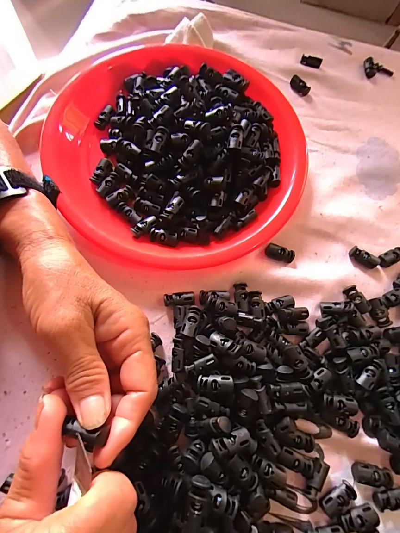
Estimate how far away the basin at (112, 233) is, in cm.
26.9
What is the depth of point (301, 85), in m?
0.343
